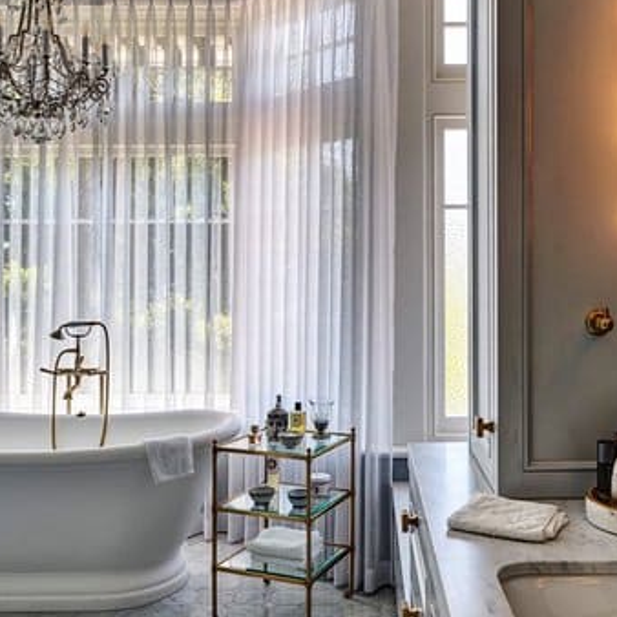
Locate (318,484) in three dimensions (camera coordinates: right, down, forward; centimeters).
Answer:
(4, 71, 340)

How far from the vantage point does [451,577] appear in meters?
1.31

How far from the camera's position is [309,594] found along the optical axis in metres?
3.04

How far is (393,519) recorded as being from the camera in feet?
11.7

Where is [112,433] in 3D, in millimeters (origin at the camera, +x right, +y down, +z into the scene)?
(-945, 601, 3965)

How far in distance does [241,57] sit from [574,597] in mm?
3250

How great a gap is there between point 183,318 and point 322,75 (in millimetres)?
1332

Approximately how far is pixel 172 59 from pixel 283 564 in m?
2.46

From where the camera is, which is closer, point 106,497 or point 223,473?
point 106,497

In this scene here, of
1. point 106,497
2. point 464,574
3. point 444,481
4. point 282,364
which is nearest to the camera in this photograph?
point 464,574

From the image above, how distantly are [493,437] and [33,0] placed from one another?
9.14 ft

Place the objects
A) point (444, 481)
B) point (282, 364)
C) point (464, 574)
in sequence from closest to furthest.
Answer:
point (464, 574) < point (444, 481) < point (282, 364)

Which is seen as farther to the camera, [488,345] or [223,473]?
[223,473]

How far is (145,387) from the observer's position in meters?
4.09

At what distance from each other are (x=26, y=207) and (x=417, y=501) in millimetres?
2932

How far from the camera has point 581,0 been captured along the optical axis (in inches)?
72.5

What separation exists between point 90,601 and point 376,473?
1291 millimetres

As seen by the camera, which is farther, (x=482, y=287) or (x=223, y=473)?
(x=223, y=473)

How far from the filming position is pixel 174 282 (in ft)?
13.4

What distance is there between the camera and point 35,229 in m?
4.10

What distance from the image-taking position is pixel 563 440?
6.16 feet

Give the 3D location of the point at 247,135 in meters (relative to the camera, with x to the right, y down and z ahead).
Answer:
(-0.30, -0.83, 3.98)

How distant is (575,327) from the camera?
6.16 feet
